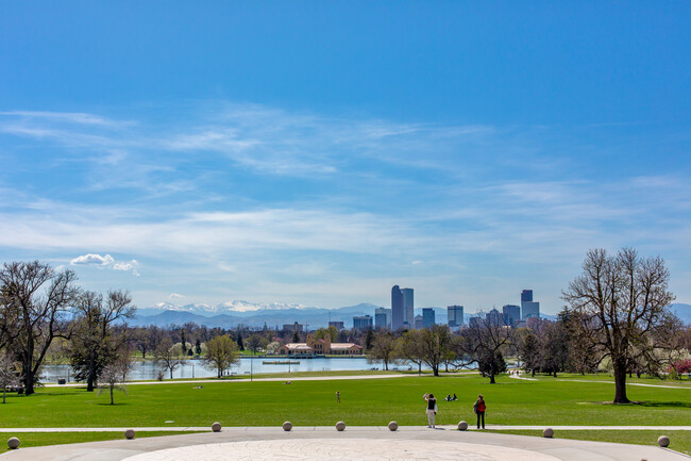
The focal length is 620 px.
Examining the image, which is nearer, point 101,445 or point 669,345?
point 101,445

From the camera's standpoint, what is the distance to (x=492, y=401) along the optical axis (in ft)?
183

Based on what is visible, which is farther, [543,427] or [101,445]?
[543,427]

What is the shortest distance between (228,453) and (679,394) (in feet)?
176

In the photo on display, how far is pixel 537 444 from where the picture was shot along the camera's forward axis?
92.1 ft

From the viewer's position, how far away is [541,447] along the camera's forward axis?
2702 cm

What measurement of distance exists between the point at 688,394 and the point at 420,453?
162 feet

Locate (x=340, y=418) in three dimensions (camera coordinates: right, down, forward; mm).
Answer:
(-315, 12390, 40594)

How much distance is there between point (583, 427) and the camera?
3531 centimetres

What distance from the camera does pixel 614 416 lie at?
41.2 m

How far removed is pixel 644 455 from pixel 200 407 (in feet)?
121

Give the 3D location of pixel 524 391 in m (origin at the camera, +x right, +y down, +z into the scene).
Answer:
(20.52, 18.39, 70.62)

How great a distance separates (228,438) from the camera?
3066cm

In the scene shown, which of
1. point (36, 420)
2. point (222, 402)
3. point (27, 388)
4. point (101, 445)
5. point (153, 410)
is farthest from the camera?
point (27, 388)

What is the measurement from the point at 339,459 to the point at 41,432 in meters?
20.5

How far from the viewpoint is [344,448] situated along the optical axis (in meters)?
25.9

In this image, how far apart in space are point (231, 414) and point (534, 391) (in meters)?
40.1

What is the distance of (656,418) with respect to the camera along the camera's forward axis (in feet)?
129

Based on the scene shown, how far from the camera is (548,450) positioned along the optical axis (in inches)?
1022

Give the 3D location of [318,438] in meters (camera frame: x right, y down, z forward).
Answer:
(-1.34, 10.24, 30.45)

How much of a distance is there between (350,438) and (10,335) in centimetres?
5815

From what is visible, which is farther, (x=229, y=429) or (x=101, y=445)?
(x=229, y=429)

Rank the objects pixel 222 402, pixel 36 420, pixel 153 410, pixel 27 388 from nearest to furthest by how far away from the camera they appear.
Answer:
1. pixel 36 420
2. pixel 153 410
3. pixel 222 402
4. pixel 27 388
